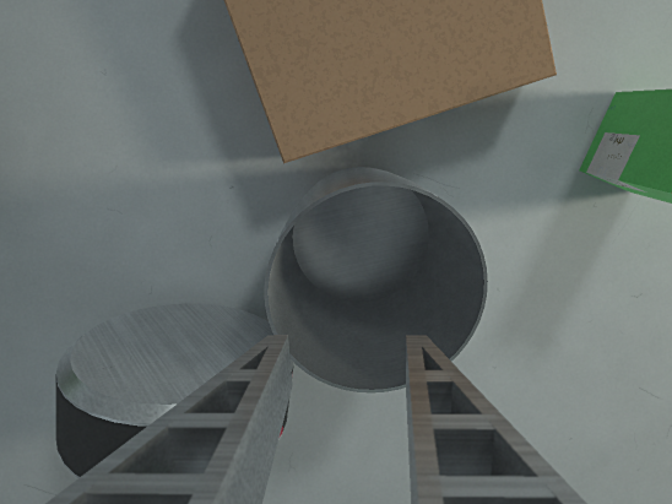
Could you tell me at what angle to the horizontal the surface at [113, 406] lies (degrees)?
48°
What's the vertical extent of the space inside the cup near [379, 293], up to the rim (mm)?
67 millimeters
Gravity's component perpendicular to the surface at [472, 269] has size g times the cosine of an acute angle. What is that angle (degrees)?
88°
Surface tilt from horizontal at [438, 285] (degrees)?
86°
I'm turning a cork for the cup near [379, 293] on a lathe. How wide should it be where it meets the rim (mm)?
72 millimeters
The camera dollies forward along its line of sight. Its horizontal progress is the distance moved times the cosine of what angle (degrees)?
72°
